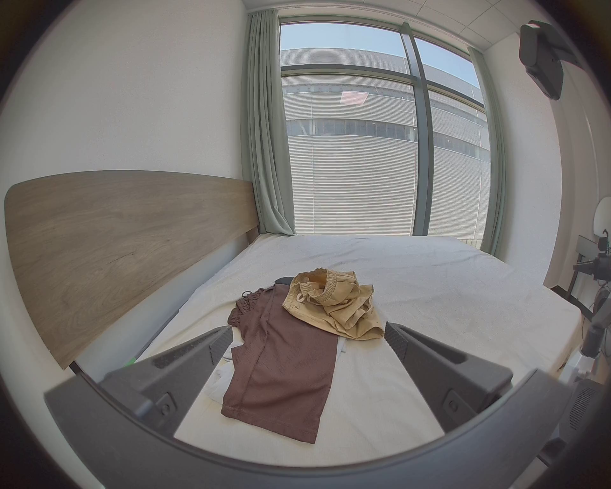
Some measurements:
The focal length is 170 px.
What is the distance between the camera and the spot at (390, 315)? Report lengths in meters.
0.474 meters or so.
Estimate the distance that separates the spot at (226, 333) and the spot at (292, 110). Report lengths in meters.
Looks like 1.740 meters.
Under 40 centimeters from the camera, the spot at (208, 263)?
no
